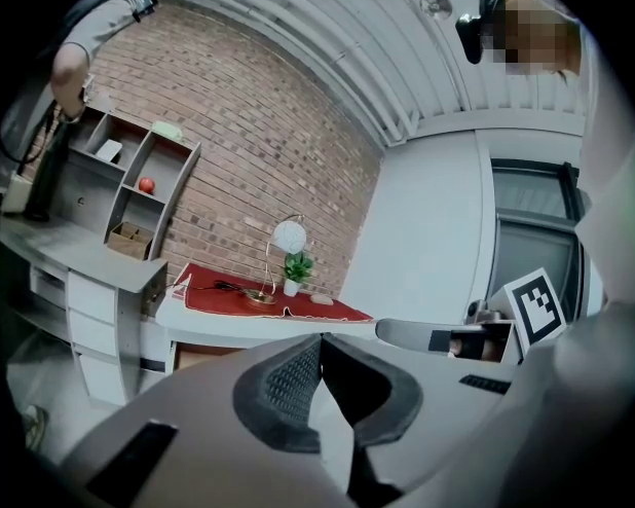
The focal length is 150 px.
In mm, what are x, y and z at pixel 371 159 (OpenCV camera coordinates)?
(600, -1057, 1534)

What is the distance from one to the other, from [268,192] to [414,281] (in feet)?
3.988

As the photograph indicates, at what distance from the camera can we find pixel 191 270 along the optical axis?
0.597 meters

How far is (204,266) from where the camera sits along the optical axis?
0.774 meters

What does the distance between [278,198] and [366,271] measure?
971mm

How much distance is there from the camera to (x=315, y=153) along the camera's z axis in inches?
43.35

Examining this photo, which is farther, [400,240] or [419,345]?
[400,240]

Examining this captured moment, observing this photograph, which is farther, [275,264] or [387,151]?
[387,151]

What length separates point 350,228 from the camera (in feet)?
4.832

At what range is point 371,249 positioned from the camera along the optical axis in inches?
56.24

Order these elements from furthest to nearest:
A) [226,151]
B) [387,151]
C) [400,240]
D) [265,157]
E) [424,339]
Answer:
[387,151], [400,240], [265,157], [226,151], [424,339]

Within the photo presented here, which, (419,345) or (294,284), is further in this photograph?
(294,284)

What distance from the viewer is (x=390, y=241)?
1305mm

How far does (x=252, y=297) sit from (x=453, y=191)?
1614 millimetres

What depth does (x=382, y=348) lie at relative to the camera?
0.250ft

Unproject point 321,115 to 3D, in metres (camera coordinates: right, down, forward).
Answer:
(0.027, -1.170, 1.059)

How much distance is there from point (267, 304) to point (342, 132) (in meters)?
1.550

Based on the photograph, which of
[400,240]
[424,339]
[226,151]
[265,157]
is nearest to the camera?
[424,339]

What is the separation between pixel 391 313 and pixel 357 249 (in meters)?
0.705

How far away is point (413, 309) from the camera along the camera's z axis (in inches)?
38.97

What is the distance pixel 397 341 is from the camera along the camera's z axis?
13.0cm

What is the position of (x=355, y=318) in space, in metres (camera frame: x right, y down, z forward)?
(0.231, 0.398, 0.902)

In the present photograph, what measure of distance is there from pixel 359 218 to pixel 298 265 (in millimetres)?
905
